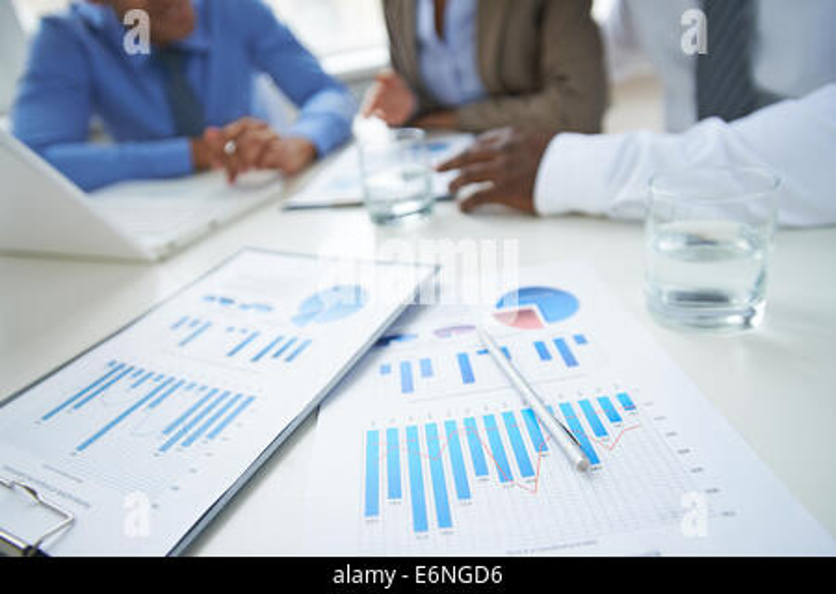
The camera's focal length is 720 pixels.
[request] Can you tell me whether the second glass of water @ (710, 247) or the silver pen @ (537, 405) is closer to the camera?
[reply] The silver pen
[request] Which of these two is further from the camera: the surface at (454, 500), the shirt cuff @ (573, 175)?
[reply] The shirt cuff @ (573, 175)
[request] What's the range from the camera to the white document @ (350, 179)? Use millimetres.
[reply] 821 millimetres
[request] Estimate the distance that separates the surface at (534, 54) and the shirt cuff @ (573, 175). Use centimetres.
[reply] 38.0 centimetres
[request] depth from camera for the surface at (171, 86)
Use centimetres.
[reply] 115.7 centimetres
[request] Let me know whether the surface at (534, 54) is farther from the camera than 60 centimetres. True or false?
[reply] True
